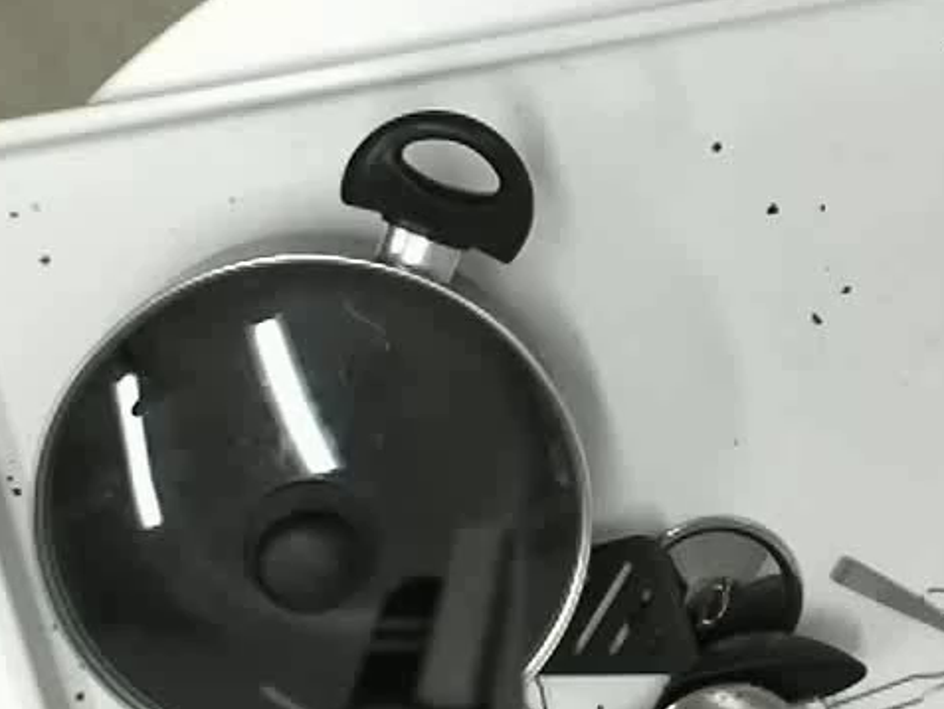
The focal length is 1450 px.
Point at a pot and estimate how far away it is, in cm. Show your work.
Location: (309, 420)
Edges: (42, 567), (537, 362)
Apparent span = √((537 - 42)² + (567 - 362)²) = 536 px
Real span ≈ 25.1 cm
Distance from the camera = focal length · real span / apparent span = 1450 · 25.1 / 536 = 67.9 cm
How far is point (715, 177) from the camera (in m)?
0.735
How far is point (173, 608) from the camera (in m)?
0.714
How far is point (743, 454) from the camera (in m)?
0.773
